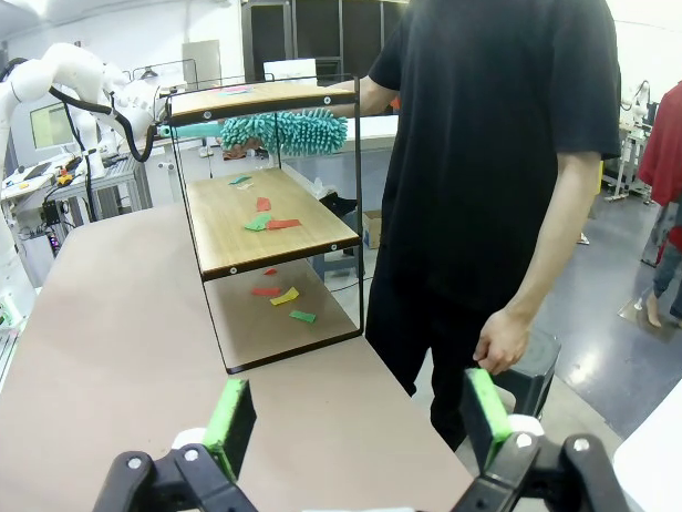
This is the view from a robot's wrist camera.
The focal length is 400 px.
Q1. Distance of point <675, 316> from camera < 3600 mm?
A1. yes

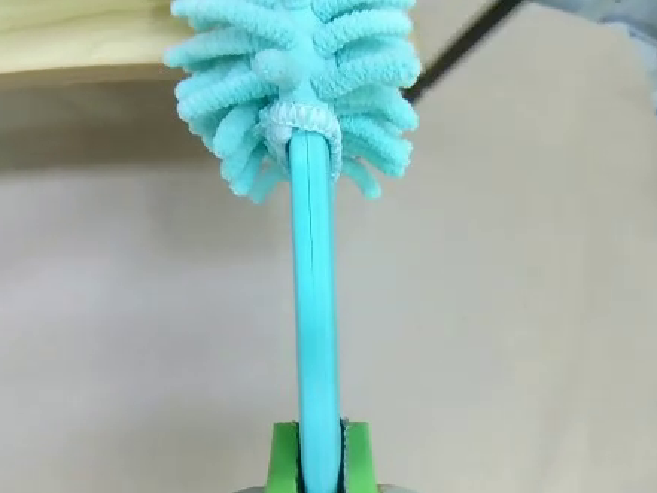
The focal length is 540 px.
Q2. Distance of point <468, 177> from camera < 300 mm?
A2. no

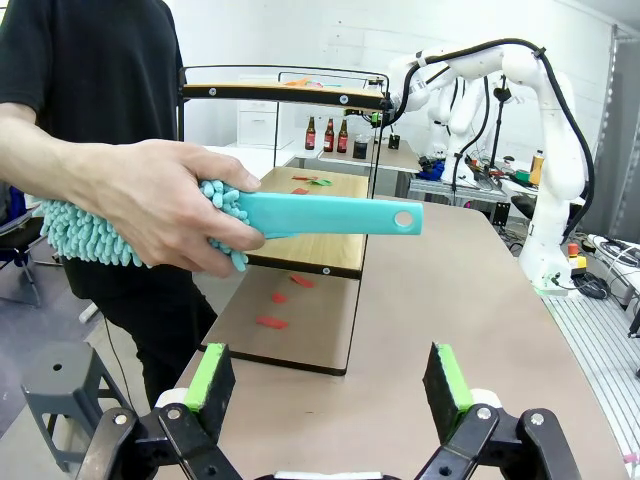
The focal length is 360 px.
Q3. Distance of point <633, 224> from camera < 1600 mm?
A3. no

